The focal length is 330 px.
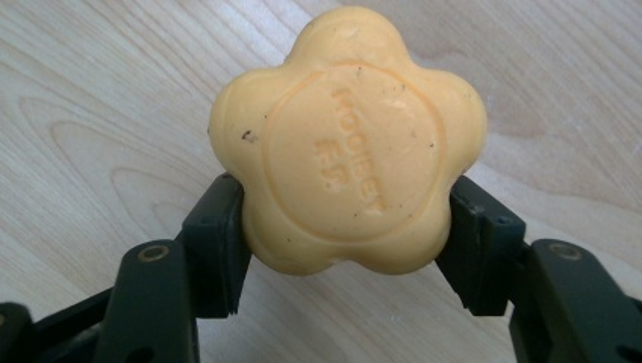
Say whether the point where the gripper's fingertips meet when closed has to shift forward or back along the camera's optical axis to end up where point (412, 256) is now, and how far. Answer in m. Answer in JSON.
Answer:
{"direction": "back", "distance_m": 0.039}

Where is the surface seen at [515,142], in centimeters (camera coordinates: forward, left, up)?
(13.6, -8.1, 1.6)

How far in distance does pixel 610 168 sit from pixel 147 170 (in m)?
0.191

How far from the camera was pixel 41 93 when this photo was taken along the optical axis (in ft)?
0.425

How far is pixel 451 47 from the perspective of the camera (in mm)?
132

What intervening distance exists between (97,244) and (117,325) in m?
0.103

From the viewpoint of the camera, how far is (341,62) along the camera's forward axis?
66mm

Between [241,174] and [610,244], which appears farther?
[610,244]

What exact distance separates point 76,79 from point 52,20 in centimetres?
2.4

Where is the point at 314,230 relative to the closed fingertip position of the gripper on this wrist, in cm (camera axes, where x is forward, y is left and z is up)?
(-4.2, 1.0, -0.4)

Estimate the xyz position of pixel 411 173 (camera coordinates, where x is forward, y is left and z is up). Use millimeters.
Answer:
(69, -19, 2)

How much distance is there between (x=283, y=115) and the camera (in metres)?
0.066

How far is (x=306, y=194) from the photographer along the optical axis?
69 mm

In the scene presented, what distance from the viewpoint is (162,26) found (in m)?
0.130

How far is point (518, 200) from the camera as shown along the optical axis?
0.139 metres

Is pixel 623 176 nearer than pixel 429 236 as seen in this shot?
No

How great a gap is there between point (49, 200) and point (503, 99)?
188mm

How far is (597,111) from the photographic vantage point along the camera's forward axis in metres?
0.133

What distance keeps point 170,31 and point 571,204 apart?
0.593 ft

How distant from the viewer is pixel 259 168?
0.069 metres

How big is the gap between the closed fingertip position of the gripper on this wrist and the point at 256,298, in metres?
0.061

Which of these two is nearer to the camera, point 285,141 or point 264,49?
point 285,141

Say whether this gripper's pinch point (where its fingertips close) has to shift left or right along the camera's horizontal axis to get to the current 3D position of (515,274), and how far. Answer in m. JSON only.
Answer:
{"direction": "right", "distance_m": 0.033}

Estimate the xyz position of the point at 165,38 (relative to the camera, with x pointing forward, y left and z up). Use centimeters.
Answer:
(13.0, 6.1, 5.7)
